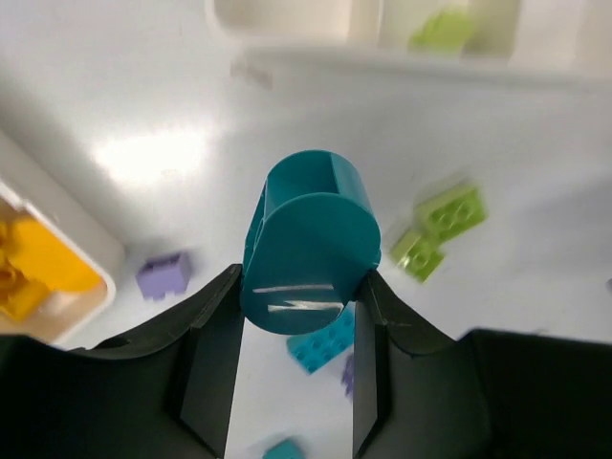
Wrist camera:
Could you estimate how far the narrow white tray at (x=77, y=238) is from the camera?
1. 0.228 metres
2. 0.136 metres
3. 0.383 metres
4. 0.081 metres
1. 0.228 metres
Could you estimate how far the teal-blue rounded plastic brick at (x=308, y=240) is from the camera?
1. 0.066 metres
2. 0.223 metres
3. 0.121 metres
3. 0.121 metres
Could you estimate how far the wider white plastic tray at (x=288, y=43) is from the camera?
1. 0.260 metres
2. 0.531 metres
1. 0.260 metres
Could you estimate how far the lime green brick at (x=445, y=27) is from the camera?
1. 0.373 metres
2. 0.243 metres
2. 0.243 metres
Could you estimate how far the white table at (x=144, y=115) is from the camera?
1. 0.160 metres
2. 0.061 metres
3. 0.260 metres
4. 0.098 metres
3. 0.260 metres
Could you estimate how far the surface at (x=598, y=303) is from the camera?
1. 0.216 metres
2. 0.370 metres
2. 0.370 metres
